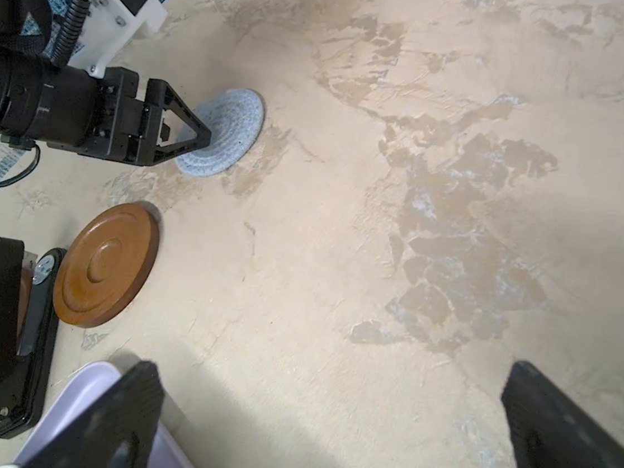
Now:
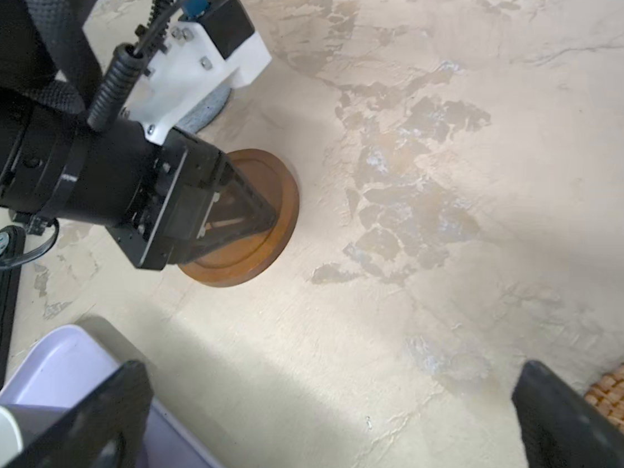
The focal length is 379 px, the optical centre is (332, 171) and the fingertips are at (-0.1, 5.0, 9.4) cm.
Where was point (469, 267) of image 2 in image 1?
[533, 342]
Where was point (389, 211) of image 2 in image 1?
[438, 265]
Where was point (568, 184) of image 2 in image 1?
out of view
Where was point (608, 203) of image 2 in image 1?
out of view
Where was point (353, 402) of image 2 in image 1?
out of view
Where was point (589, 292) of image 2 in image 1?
out of view
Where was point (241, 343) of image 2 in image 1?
[273, 402]
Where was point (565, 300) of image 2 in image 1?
out of view
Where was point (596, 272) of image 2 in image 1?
out of view
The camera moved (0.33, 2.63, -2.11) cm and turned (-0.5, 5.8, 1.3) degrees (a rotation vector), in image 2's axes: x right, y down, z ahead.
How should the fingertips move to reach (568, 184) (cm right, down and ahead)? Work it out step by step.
Same point in image 1: out of view, so can't triangulate
Estimated depth ≈ 24.1 cm
Right of the camera ≈ 15.1 cm
Down from the camera ≈ 0.7 cm
From the fingertips = (right, down, depth) - fingertips = (15.1, 0.7, 24.1) - (-0.1, 5.0, 9.4) = (15.2, -4.3, 14.7) cm
Is that point where the fingertips would close? no
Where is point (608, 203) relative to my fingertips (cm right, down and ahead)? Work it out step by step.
Same point in image 1: out of view, so can't triangulate
Estimated depth ≈ 22.9 cm
Right of the camera ≈ 16.8 cm
Down from the camera ≈ 1.8 cm
From the fingertips = (right, down, depth) - fingertips = (16.8, 1.8, 22.9) - (-0.1, 5.0, 9.4) = (16.9, -3.2, 13.5) cm
Is that point where the fingertips would close? no
